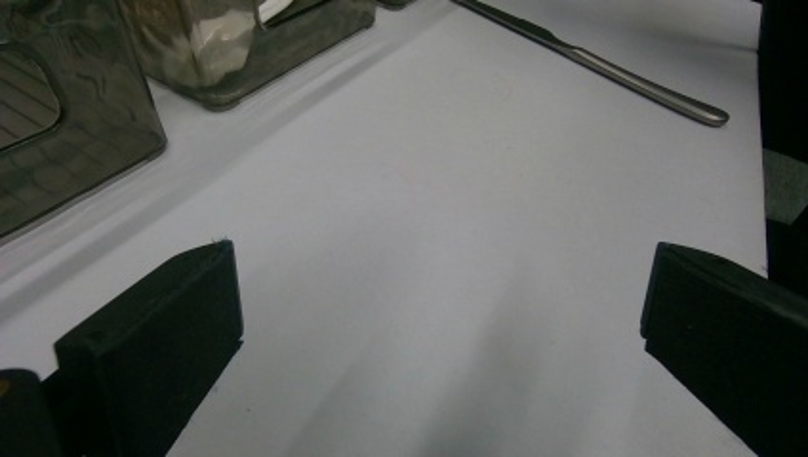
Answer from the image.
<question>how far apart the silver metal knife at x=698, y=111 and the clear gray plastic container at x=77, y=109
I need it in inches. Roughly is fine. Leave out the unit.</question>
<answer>13</answer>
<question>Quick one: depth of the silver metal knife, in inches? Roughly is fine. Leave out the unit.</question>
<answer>11</answer>
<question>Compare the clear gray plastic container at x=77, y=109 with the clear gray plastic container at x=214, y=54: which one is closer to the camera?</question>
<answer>clear gray plastic container at x=77, y=109</answer>
